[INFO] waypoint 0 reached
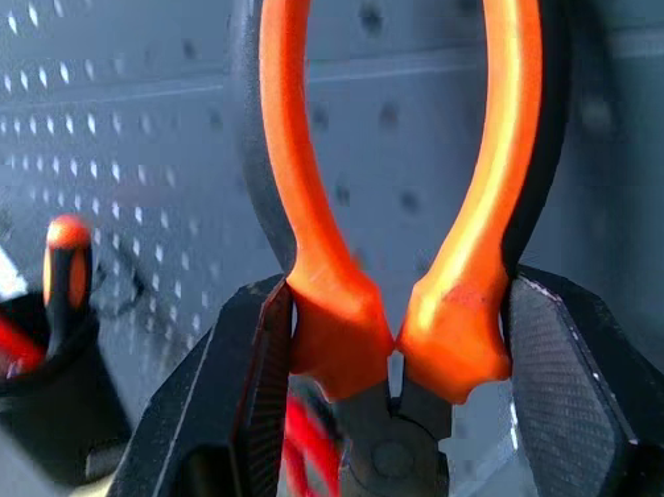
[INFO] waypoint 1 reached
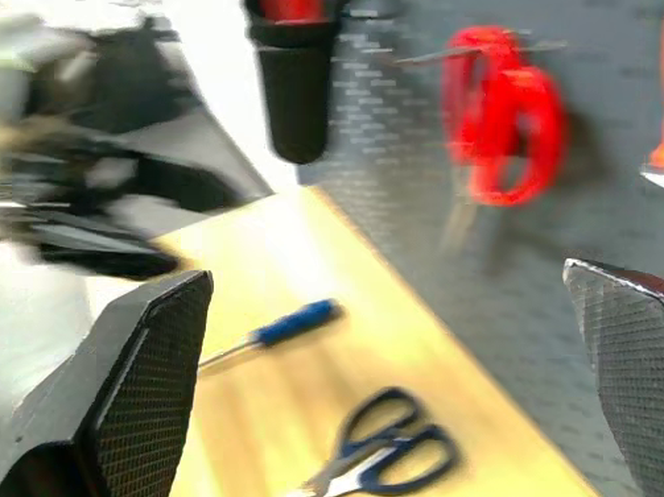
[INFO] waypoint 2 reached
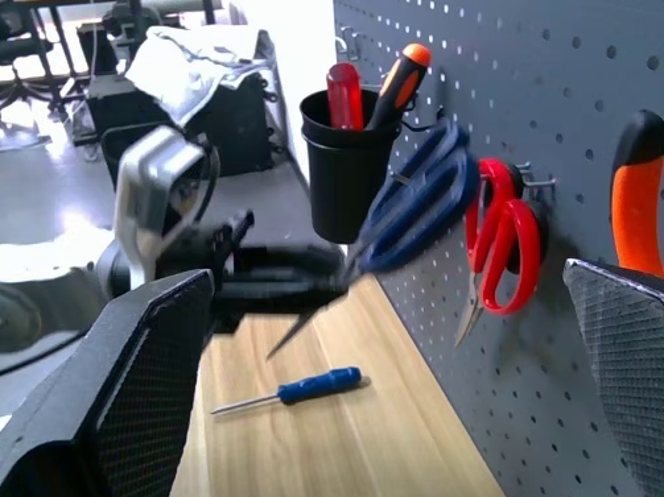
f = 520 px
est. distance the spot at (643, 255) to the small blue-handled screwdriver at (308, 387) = 391 millimetres
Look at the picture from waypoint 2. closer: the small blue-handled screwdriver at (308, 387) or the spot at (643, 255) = the spot at (643, 255)
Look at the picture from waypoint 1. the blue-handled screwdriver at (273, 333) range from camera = 488 millimetres
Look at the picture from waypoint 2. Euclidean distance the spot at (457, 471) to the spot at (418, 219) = 276 millimetres
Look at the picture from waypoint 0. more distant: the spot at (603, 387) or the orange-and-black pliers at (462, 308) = the orange-and-black pliers at (462, 308)
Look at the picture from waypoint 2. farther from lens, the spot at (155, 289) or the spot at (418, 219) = the spot at (418, 219)
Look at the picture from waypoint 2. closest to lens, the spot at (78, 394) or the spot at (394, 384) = the spot at (78, 394)
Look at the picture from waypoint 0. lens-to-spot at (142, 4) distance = 194 millimetres
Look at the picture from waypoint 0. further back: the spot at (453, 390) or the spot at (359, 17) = the spot at (359, 17)
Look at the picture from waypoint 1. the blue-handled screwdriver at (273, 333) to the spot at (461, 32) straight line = 306 millimetres
